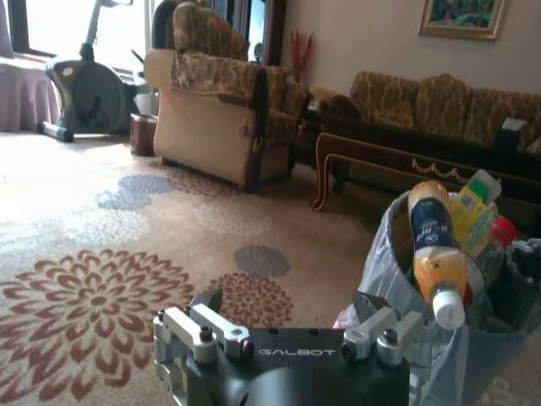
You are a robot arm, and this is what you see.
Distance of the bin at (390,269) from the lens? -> About 37.8 cm from the camera.
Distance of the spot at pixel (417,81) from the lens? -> About 319.3 cm from the camera.
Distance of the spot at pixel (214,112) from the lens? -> About 196.5 cm from the camera.
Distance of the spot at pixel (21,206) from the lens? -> About 123.9 cm from the camera.
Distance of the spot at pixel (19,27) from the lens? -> About 282.8 cm from the camera.
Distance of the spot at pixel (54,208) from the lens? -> About 127.4 cm from the camera.
